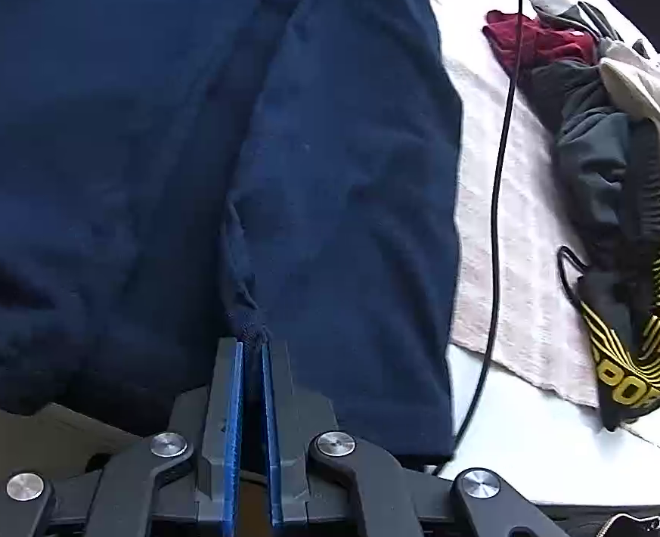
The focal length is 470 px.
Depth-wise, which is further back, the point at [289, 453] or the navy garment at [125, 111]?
navy garment at [125, 111]
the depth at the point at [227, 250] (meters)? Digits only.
0.142
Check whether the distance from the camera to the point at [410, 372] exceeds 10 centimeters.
yes
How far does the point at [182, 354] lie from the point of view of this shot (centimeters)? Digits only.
13.1
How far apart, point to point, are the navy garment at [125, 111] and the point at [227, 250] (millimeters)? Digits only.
60
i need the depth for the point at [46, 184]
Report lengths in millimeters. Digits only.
118
